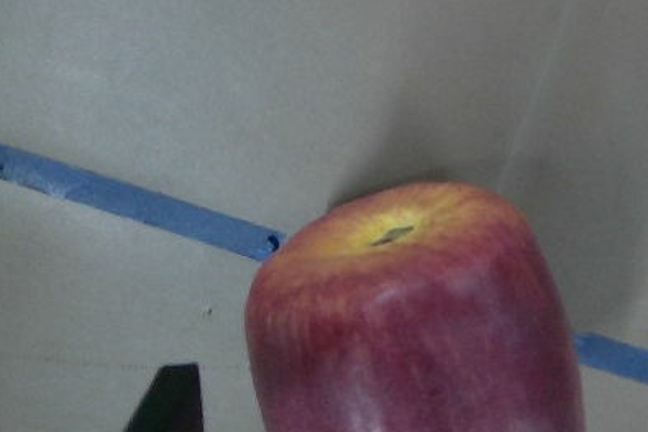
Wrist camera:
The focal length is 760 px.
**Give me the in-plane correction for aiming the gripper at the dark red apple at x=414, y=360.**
left by 4 mm, up by 10 mm

